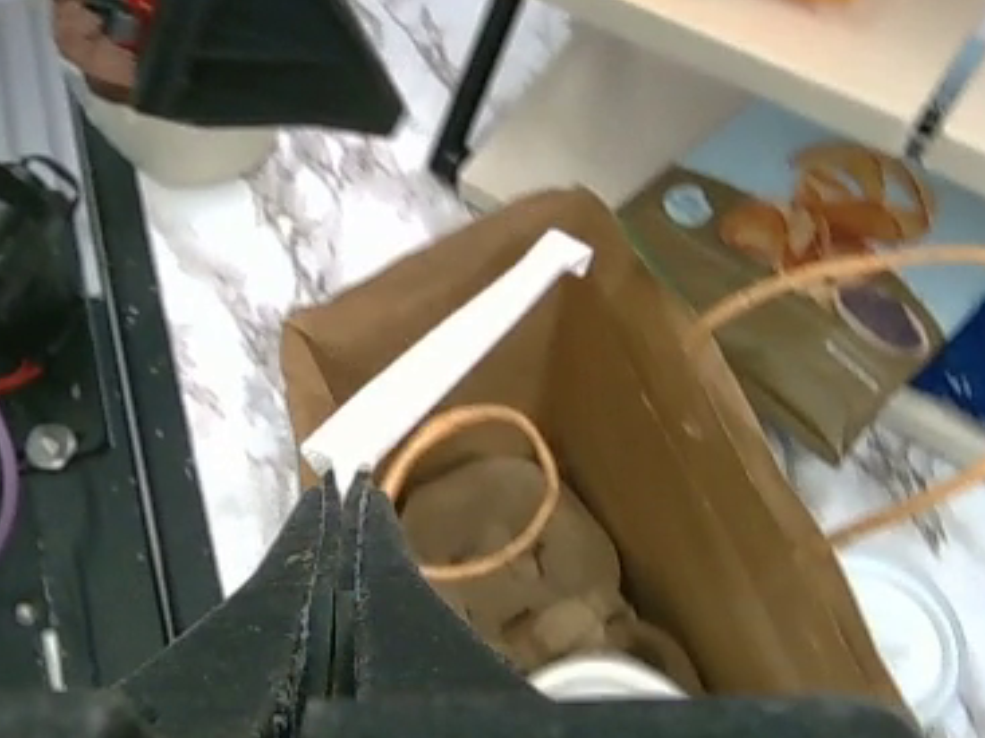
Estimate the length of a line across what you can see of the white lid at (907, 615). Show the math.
True size ≈ 7.6 cm
Endpoints: (878, 556), (951, 702)
Size in the image = sqrt((951 - 878)^2 + (702 - 556)^2) = 163 px
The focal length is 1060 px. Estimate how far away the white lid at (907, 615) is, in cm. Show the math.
Depth = focal length * true size / size in the image = 1060 * 7.6 / 163 = 49.4 cm
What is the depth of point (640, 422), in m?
0.399
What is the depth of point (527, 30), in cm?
73.4
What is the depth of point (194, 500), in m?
0.624
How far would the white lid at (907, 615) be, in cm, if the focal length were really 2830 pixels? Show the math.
Depth = focal length * true size / size in the image = 2830 * 7.6 / 163 = 132.0 cm
